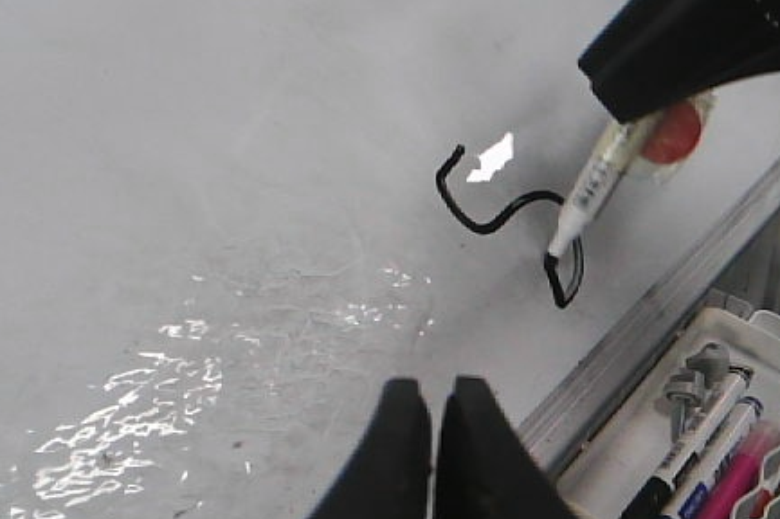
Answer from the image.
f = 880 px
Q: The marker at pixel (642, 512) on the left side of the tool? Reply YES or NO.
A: NO
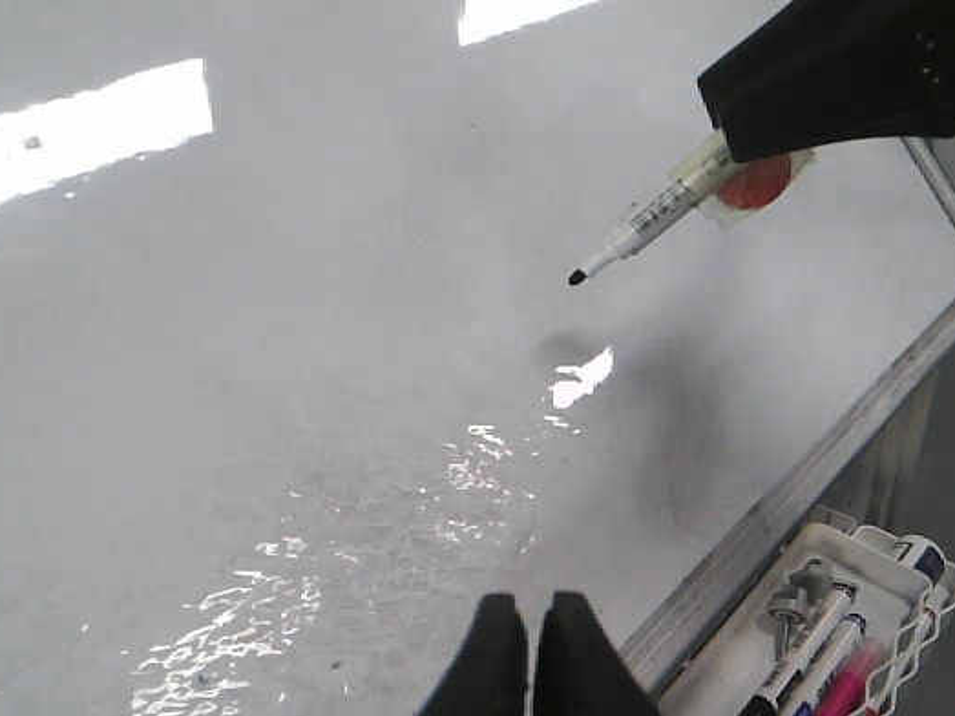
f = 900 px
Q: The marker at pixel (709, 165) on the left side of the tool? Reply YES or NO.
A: NO
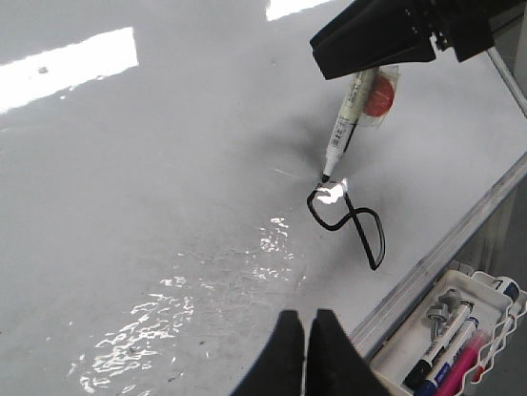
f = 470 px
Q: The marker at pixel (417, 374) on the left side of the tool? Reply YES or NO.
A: NO
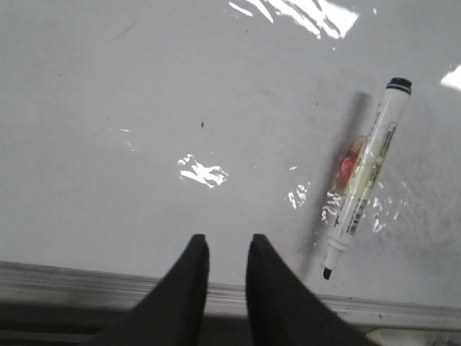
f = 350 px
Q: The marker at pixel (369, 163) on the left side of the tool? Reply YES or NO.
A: NO
